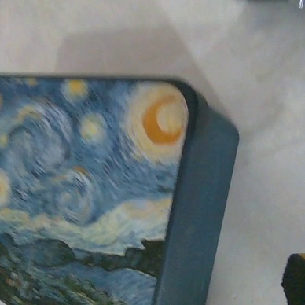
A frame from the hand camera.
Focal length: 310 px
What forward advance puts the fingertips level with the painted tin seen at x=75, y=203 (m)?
0.055 m
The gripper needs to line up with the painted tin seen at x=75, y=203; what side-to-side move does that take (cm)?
3.0 cm to the left
